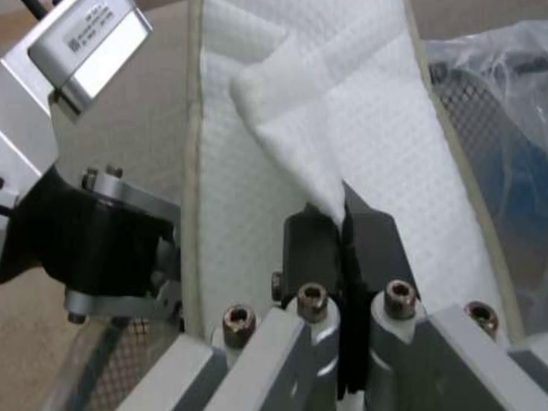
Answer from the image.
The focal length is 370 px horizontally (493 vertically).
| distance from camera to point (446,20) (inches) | 57 |
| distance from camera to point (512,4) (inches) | 56 |
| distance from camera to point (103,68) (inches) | 6 |
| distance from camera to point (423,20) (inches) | 59 |
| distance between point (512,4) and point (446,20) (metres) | 0.27 |
